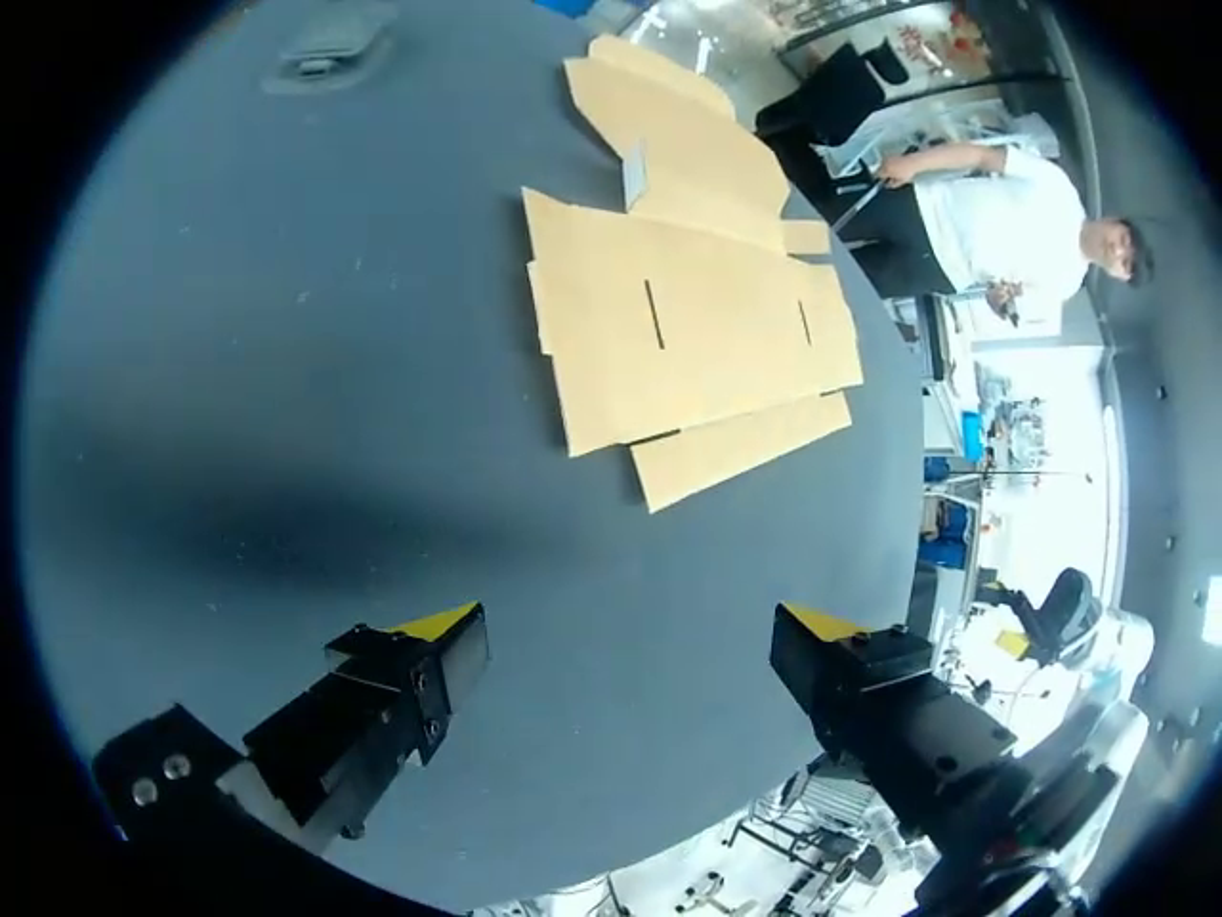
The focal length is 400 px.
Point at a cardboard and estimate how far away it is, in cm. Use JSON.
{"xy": [694, 459], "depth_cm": 23.6}
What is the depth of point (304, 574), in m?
0.116
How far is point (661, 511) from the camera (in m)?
0.226
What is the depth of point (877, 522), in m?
0.460
